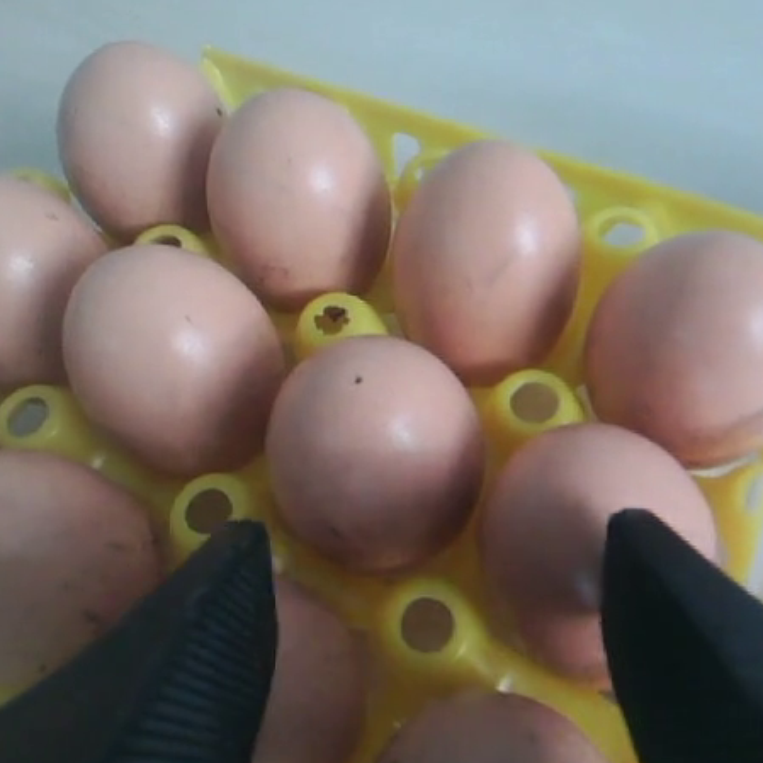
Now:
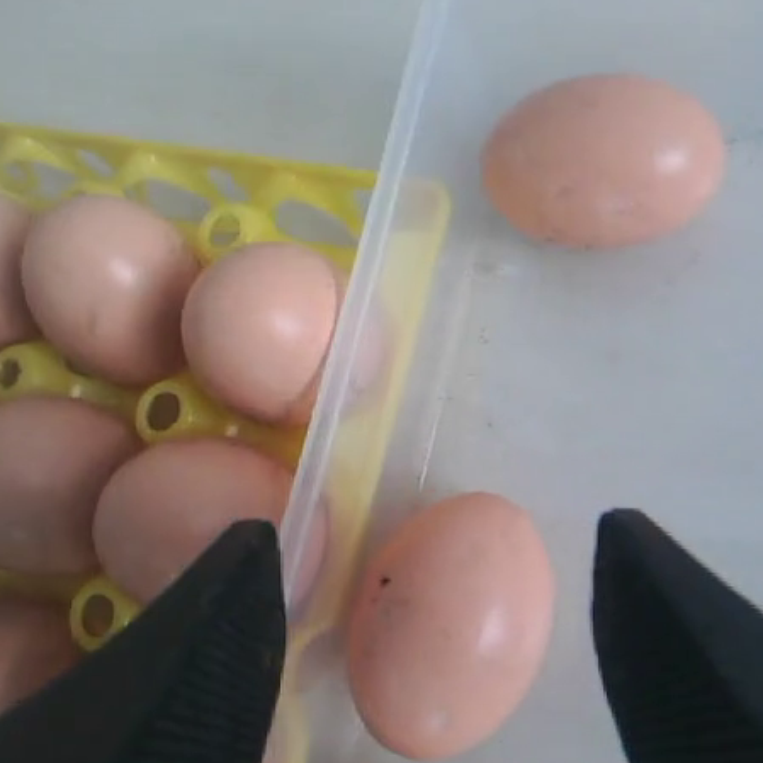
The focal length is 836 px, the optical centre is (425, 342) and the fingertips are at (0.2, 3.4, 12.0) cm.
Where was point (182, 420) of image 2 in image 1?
[559, 418]
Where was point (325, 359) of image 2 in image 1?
out of view
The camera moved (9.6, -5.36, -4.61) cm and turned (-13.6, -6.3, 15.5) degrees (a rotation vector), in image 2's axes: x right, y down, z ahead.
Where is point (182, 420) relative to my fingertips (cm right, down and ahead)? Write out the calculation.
Same point in image 1: (559, 418)
Lens distortion: small
Corrected for the turn = (559, 418) rotated by (13.6, 6.3, -15.5) degrees = (646, 167)
Disparity in x = 646 − 182 = 464 px
Pixels from centre = 646 − 425 = 221 px
Depth = (focal length × move right − pixels from centre × move ahead) ÷ disparity = (836 × 9.6 − 221 × (-4.61)) ÷ 464 = (8025.6 − (-1018.81)) ÷ 464 = 9044.41 ÷ 464 = 19.5 cm
Right of the camera = (x − centre x) × depth ÷ focal length = (182 − 425) × 19.5 ÷ 836 = -5.7 cm
Down from the camera = (y − centre y) × depth ÷ focal length = (420 − 342) × 19.5 ÷ 836 = 1.8 cm
From the fingertips = (right, down, depth) − fingertips = (-5.7, 1.8, 19.5) − (0.2, 3.4, 12.0) = (-5.9, -1.6, 7.5) cm
Is that point where the fingertips would close? no
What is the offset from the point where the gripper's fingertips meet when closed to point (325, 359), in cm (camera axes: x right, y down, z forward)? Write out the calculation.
Same point in image 1: out of view, so can't triangulate
Estimated depth ≈ 17.2 cm
Right of the camera = (x − centre x) × depth ÷ focal length = (325 − 425) × 17.2 ÷ 836 = -2.1 cm
Down from the camera = (y − centre y) × depth ÷ focal length = (359 − 342) × 17.2 ÷ 836 = 0.3 cm
From the fingertips = (right, down, depth) − fingertips = (-2.1, 0.3, 17.2) − (0.2, 3.4, 12.0) = (-2.3, -3.1, 5.2) cm
Is that point where the fingertips would close? no
